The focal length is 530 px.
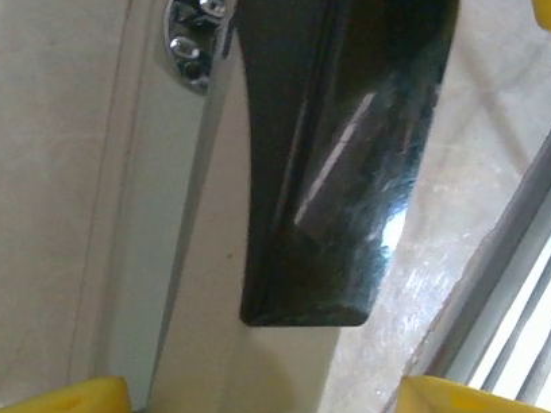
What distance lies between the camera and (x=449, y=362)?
7.95 inches

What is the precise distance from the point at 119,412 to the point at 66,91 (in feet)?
0.201

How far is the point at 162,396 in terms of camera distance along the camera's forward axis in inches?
3.40

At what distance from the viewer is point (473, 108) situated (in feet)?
0.634

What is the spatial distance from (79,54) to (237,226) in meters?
0.055

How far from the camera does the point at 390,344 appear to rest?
6.97 inches

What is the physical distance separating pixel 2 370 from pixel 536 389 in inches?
9.42

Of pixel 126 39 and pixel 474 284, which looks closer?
pixel 126 39

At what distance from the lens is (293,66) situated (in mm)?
70

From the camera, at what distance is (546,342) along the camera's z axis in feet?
0.835

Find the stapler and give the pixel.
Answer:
(342, 122)

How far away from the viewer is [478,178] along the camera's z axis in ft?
0.657

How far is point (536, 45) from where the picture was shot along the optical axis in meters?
0.218

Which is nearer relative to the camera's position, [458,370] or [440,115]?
[440,115]

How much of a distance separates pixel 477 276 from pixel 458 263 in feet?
0.053

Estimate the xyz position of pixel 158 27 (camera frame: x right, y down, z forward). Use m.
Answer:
(-0.025, -0.039, 0.114)

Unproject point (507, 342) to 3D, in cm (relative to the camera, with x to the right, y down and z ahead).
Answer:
(9.9, 5.8, 23.0)

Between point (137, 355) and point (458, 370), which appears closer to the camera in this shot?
point (137, 355)
